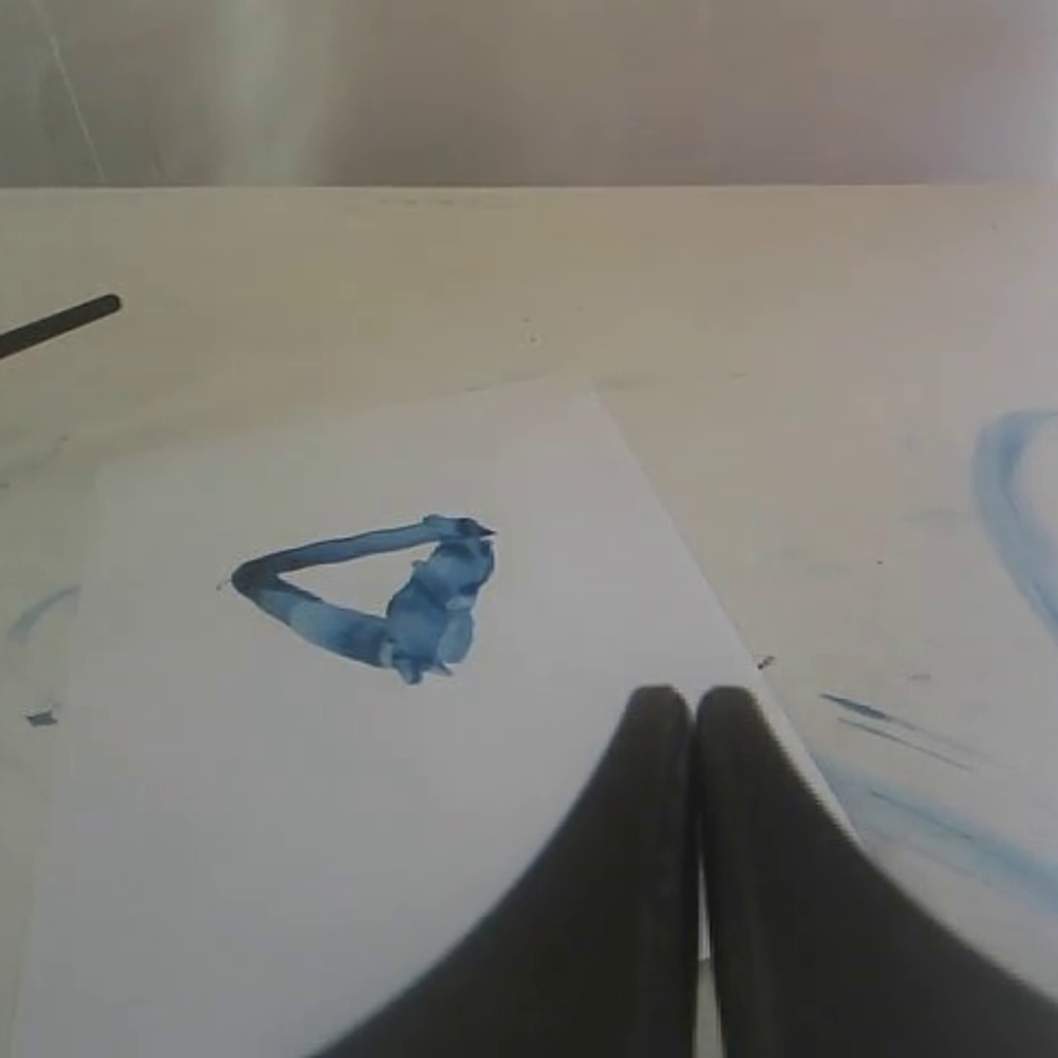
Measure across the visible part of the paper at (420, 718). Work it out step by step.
Real size: about 21.1 cm
Opposite edges: (56, 786), (748, 658)
Size in the image = sqrt((748 - 56)^2 + (786 - 658)^2) = 704 px
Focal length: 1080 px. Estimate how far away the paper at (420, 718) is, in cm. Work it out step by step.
Distance = focal length * real size / size in the image = 1080 * 21.1 / 704 = 32.4 cm
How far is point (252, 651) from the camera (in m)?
0.365
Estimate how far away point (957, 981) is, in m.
0.066
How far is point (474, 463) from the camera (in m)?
0.451
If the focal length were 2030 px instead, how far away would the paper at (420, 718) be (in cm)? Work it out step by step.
Distance = focal length * real size / size in the image = 2030 * 21.1 / 704 = 60.8 cm
